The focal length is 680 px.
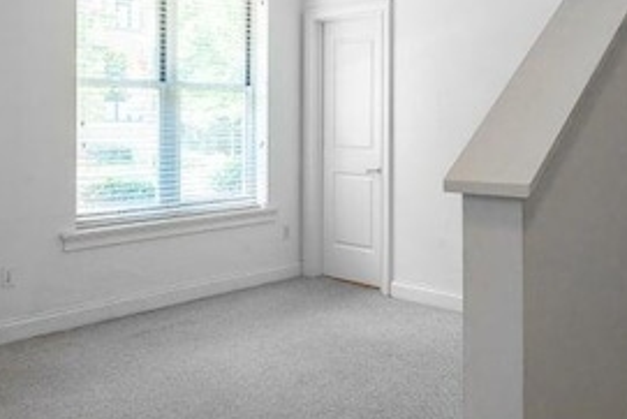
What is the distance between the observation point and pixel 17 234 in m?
4.00

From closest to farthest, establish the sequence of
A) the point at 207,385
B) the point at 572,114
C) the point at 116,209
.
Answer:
1. the point at 572,114
2. the point at 207,385
3. the point at 116,209

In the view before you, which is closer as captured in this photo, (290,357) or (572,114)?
(572,114)

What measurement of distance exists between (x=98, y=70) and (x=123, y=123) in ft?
1.27

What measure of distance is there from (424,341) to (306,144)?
2078 millimetres

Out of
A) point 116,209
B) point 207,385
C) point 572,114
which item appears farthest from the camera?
point 116,209

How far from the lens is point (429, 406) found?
3.09 m

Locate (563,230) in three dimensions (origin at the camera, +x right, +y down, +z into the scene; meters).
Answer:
(0.46, 0.03, 1.26)

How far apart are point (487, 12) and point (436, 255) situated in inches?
66.7

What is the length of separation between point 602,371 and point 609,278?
181mm

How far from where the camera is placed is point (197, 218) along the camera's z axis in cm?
481

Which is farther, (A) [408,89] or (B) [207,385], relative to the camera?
(A) [408,89]

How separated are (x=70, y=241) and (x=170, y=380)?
128 cm

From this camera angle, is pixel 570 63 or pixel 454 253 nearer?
pixel 570 63

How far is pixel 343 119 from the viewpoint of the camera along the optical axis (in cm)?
526

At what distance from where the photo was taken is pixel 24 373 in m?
3.52

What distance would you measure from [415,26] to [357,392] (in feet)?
8.68

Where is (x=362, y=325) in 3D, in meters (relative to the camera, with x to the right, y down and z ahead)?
(0.30, 0.69, 4.31)

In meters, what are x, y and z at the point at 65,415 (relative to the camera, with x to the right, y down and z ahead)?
(-1.05, 0.86, 3.04)

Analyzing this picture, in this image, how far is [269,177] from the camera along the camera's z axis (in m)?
5.30

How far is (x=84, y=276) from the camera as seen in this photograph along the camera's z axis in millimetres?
4300

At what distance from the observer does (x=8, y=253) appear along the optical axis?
3.97 metres

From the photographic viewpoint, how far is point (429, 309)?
4711mm
